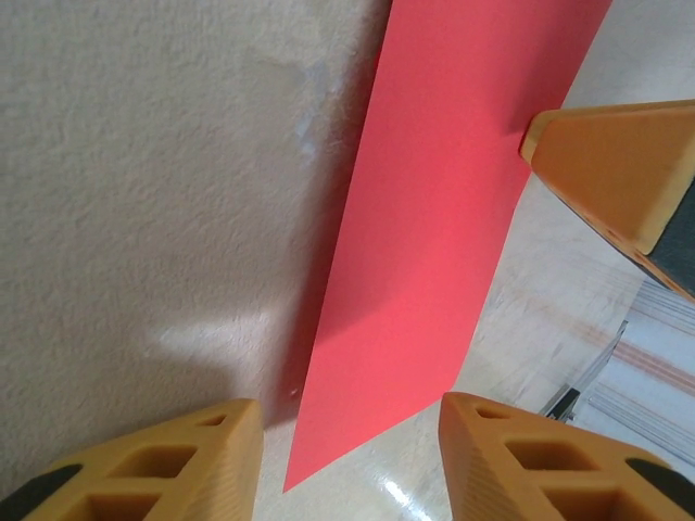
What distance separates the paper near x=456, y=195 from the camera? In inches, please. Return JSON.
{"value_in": 4.9}
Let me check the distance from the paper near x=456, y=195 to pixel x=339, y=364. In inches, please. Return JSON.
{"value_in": 2.3}
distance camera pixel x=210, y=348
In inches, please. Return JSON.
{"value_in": 3.3}
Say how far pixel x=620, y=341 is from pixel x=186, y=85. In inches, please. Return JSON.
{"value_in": 30.3}
